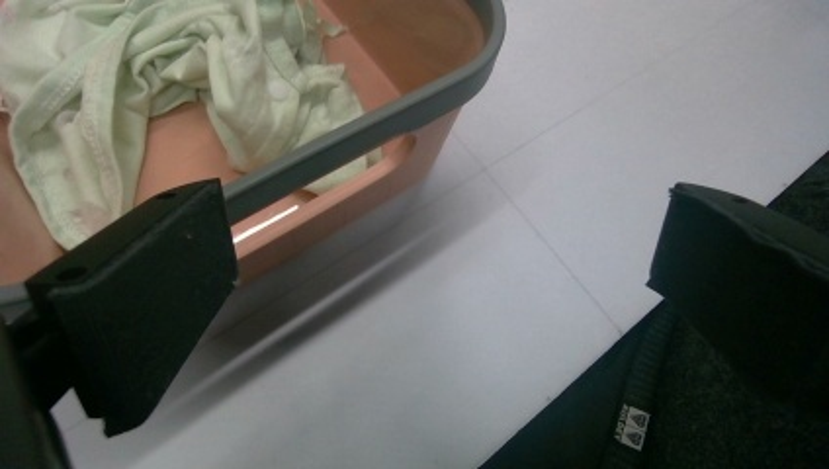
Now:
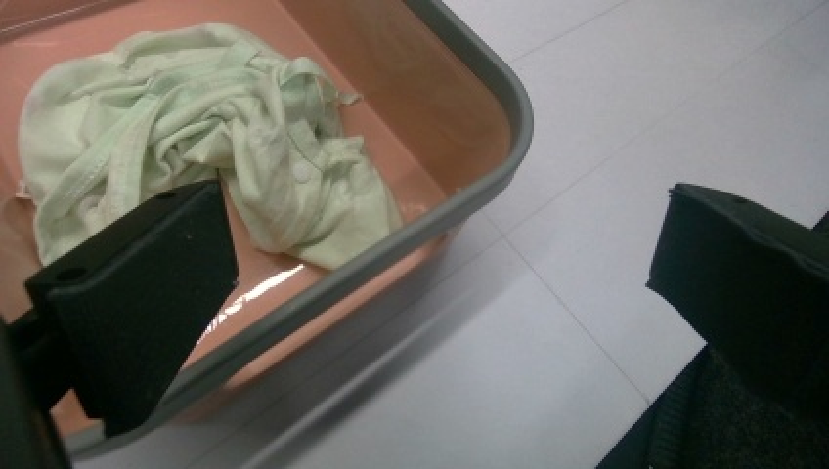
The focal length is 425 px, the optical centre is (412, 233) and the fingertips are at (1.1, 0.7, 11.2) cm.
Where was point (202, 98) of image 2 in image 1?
[179, 15]
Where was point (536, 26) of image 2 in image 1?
out of view
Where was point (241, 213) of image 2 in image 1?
[218, 131]
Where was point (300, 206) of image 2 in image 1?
[275, 122]
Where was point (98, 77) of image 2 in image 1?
out of view
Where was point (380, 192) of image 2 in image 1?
[359, 118]
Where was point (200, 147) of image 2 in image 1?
[177, 64]
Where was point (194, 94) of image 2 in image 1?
[172, 12]
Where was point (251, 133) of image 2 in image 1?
[225, 44]
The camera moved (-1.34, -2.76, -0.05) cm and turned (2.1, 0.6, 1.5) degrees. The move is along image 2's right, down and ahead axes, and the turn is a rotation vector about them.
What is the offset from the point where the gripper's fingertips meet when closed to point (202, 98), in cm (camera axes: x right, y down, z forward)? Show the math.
In image 1: (179, 15)
Lens distortion: small
Without the rotation = (179, 15) rotated by (-2.1, -0.6, -1.5) degrees = (172, 39)
Shift in y = 39 - 98 = -59 px
Pixels from centre = 39 - 233 = -194 px
Depth = (focal length * move down - pixels from centre * move ahead) / shift = (425 * (-2.76) - (-194) * (-0.05)) / (-59) = (-1173 - 9.7) / (-59) = -1182.7 / (-59) = 20.0 cm
Right of the camera = (x - centre x) * depth / focal length = (202 - 412) * 20.0 / 425 = -9.9 cm
Down from the camera = (y - centre y) * depth / focal length = (98 - 233) * 20.0 / 425 = -6.4 cm
Offset = (right, down, depth) - fingertips = (-9.9, -6.4, 20.0) - (1.1, 0.7, 11.2) = (-11.0, -7.1, 8.8) cm
Between the fingers? no
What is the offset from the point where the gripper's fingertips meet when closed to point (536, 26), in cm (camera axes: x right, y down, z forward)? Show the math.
In image 1: out of view, so can't triangulate
Depth by eye ≈ 29.6 cm
Right of the camera ≈ 8.7 cm
Down from the camera ≈ -14.6 cm
Offset = (right, down, depth) - fingertips = (8.7, -14.6, 29.6) - (1.1, 0.7, 11.2) = (7.6, -15.3, 18.4) cm
Between the fingers? no
